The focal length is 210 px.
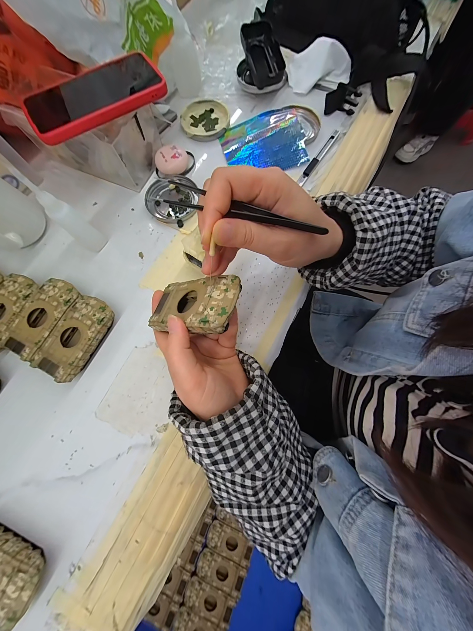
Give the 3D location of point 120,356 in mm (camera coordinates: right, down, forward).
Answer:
(-145, 52, 257)

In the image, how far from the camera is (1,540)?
199 mm

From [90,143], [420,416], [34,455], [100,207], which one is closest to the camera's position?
[420,416]

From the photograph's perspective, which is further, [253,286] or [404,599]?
[253,286]

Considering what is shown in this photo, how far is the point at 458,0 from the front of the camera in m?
0.415

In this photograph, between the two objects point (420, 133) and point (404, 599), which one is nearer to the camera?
point (404, 599)

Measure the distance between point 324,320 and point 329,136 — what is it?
316 millimetres

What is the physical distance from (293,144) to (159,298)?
12.71 inches

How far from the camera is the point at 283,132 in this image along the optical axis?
1.066 ft

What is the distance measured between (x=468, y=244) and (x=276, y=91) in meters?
0.409

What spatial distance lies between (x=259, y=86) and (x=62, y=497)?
2.048 feet

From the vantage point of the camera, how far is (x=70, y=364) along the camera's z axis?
0.232 m

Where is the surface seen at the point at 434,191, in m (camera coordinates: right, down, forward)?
(0.245, -0.153, 0.255)

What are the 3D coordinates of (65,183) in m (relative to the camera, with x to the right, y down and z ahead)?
(-0.270, -0.208, 0.324)

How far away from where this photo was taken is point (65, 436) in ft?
0.773

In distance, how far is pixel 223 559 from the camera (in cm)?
42.2

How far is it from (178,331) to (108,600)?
10.96 inches

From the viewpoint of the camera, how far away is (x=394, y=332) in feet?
0.743

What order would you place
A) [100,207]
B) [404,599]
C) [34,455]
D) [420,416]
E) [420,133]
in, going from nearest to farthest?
1. [404,599]
2. [420,416]
3. [34,455]
4. [100,207]
5. [420,133]

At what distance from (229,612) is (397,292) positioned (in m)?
0.673

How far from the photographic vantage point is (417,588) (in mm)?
118

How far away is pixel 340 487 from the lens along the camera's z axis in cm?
18.6

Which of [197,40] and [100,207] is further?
[197,40]
